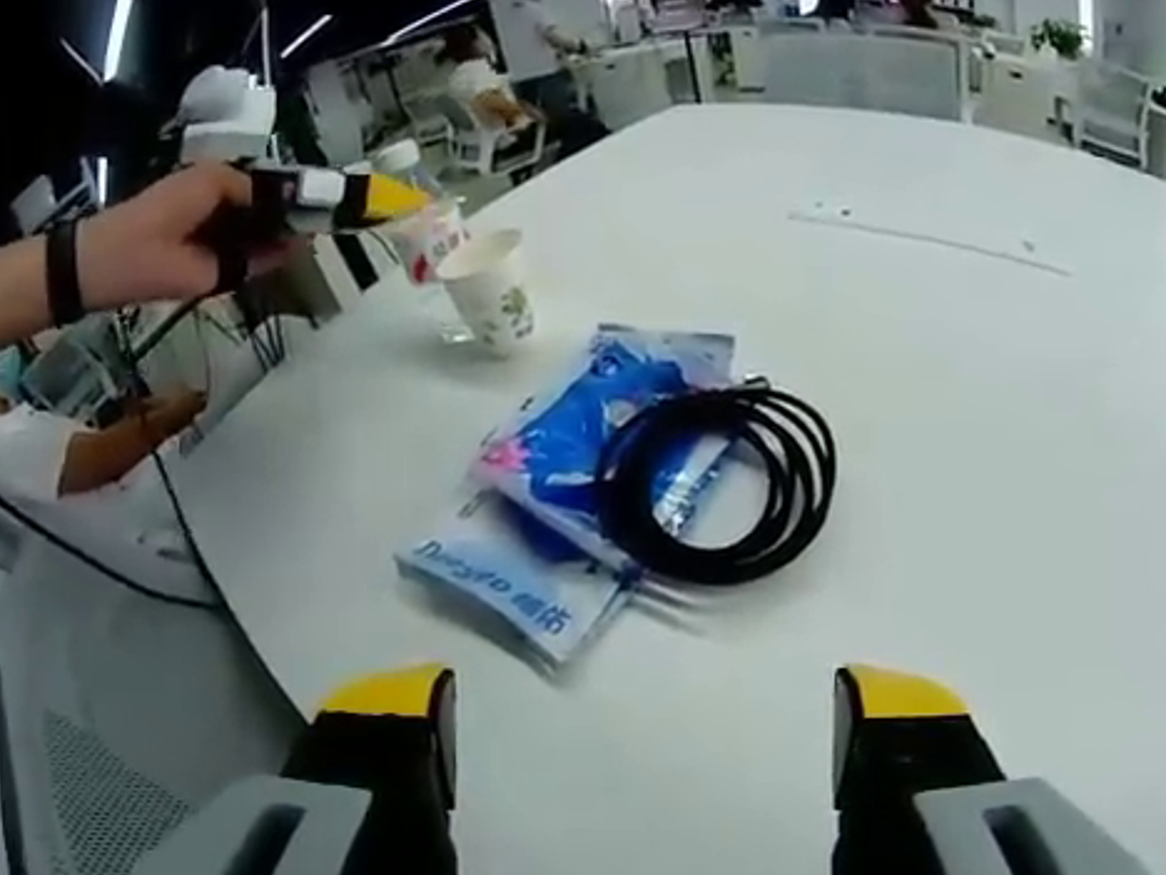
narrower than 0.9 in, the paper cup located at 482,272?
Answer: No.
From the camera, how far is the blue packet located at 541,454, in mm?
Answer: 283
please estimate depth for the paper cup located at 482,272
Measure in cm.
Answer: 33.7
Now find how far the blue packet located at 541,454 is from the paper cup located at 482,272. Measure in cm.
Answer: 14.3
